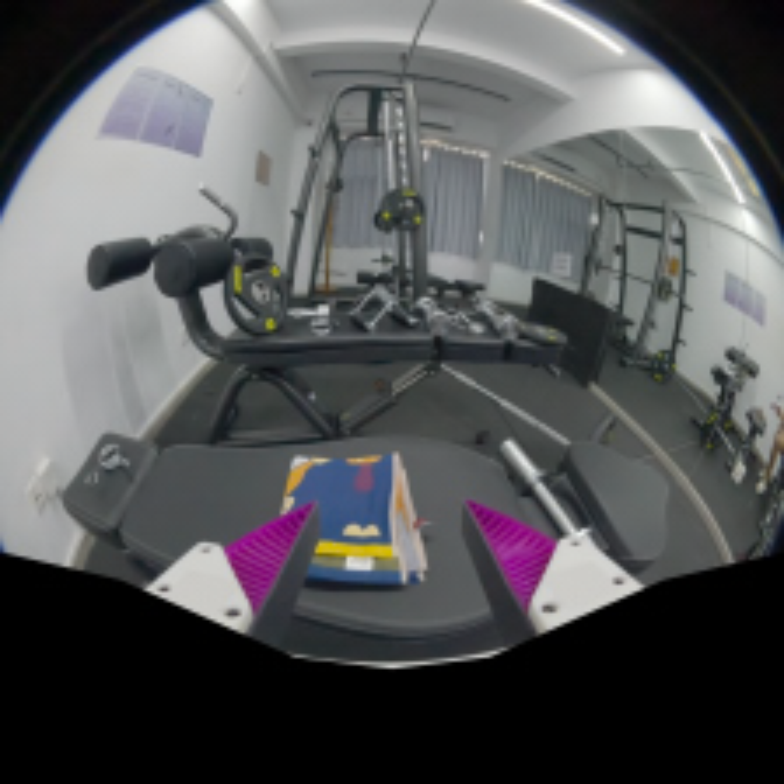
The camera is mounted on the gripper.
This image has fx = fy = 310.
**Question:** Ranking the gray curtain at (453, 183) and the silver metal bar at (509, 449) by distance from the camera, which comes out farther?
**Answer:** The gray curtain.

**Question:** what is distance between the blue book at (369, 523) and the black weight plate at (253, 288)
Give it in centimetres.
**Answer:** 74.9 cm.

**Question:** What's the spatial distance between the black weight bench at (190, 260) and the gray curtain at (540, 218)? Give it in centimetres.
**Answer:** 528.3 cm.

